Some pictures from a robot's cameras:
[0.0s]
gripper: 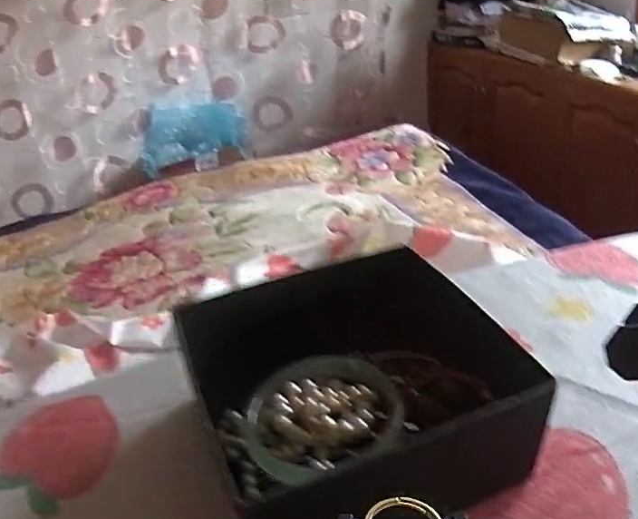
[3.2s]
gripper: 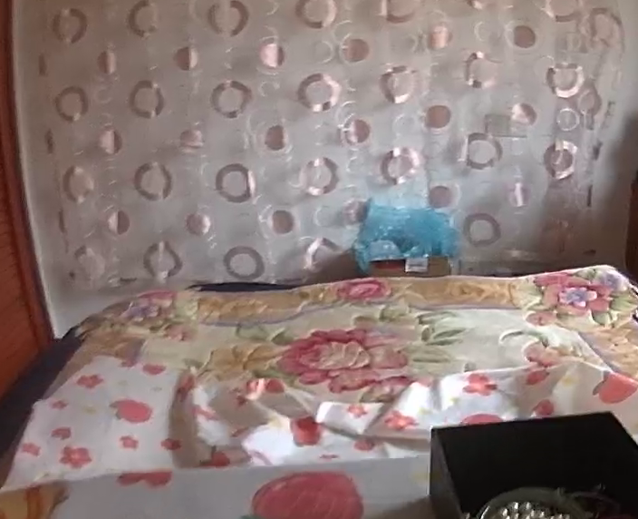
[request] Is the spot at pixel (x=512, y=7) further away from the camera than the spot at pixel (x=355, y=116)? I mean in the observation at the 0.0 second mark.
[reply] No
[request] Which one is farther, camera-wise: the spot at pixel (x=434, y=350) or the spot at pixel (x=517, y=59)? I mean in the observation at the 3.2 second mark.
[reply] The spot at pixel (x=517, y=59)
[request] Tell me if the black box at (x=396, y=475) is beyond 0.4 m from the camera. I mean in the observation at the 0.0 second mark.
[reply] No
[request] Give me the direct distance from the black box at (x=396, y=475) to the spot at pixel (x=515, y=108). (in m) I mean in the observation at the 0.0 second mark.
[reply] Approx. 1.87 m
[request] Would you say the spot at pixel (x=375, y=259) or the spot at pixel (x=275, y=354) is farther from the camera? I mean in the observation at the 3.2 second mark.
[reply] The spot at pixel (x=375, y=259)
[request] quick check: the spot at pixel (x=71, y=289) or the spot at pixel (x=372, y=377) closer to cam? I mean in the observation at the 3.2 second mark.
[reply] The spot at pixel (x=372, y=377)
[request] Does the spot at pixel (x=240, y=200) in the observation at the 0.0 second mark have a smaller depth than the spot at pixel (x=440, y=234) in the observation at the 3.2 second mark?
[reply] Yes
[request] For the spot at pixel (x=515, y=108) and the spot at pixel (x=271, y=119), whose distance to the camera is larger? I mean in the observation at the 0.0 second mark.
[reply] The spot at pixel (x=271, y=119)
